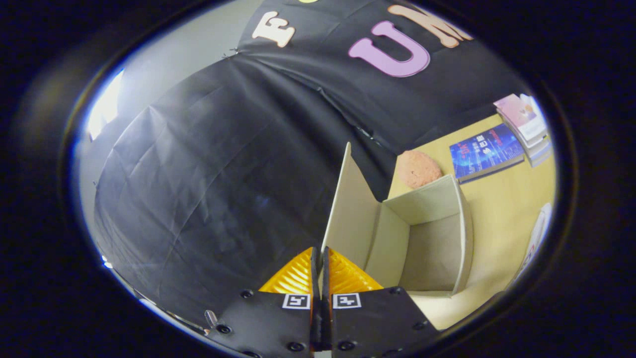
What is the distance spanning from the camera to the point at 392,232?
0.34 metres

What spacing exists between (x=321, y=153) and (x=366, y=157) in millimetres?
254

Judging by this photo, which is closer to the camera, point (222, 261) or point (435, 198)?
point (435, 198)

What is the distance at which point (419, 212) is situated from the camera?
1.190ft

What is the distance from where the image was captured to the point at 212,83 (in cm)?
51.0

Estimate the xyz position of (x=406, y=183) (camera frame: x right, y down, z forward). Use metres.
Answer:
(0.295, -0.007, 0.516)

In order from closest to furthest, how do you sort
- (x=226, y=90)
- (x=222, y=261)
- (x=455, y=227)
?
(x=455, y=227)
(x=222, y=261)
(x=226, y=90)

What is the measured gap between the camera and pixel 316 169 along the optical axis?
2.281 feet

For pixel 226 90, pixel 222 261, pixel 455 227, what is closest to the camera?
pixel 455 227

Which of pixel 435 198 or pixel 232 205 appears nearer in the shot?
pixel 435 198

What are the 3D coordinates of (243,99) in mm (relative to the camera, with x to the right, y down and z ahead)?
(-363, -459, 592)

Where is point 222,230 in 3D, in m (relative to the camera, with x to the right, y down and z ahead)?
(-0.357, 0.185, 0.489)

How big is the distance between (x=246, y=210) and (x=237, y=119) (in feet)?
1.44

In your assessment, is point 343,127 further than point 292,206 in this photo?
Yes

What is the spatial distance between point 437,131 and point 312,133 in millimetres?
644

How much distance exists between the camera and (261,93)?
2.076 feet

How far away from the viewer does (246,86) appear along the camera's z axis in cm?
59.9

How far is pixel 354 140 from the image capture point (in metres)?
0.79

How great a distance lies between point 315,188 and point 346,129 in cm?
38.7

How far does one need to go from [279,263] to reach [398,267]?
43.3 centimetres

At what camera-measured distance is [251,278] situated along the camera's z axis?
48.4cm

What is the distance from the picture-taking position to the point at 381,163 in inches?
33.59

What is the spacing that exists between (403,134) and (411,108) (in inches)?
7.22
